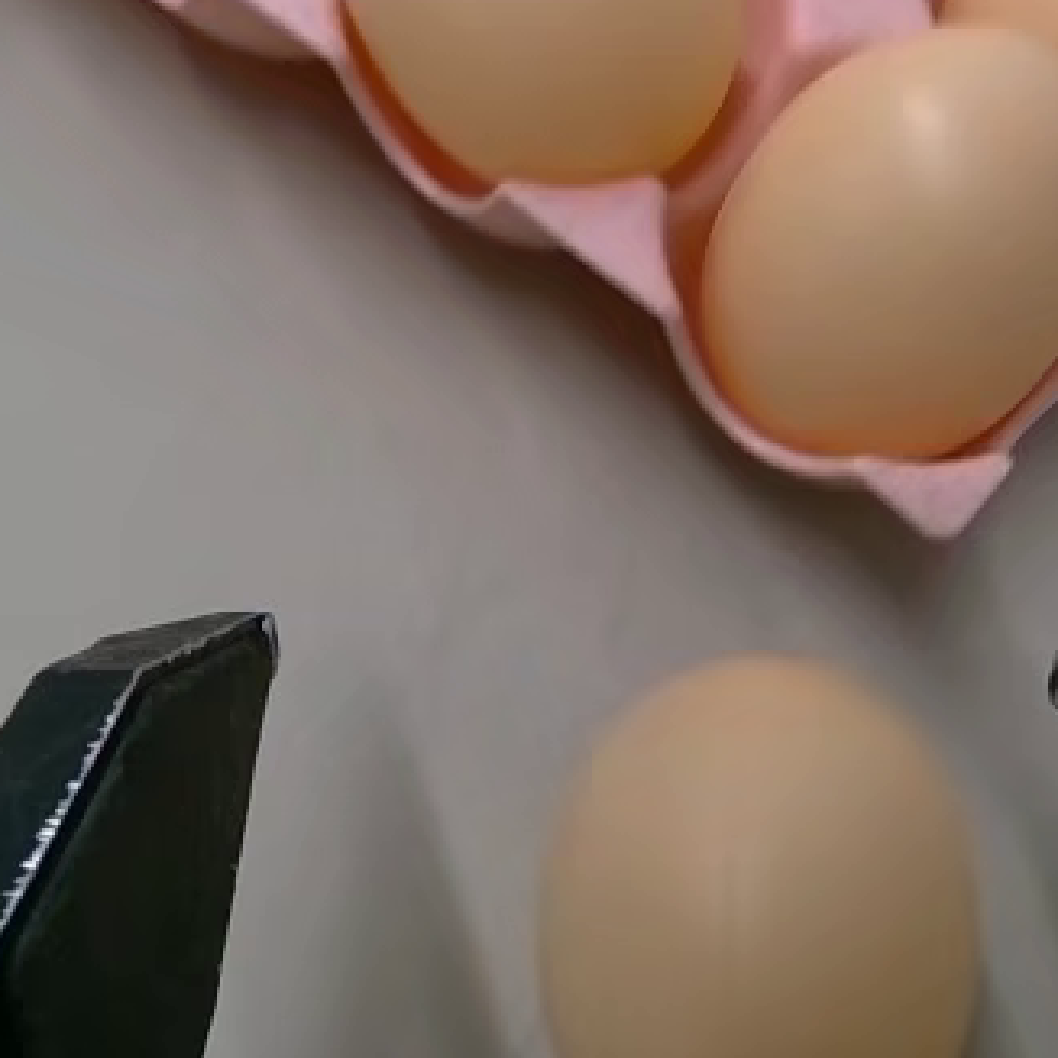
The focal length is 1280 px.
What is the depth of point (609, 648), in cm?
14.5
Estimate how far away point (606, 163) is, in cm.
13.6
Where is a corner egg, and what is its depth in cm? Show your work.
Location: (910, 228)
Edge pixels: (780, 441), (1044, 45)
Size in pixels = sqrt((1044 - 780)**2 + (441 - 45)**2) = 476 px
Physical size ~ 4.9 cm
Distance from the camera = focal length * physical size / size in pixels = 1280 * 4.9 / 476 = 13.2 cm
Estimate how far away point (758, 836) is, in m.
0.103
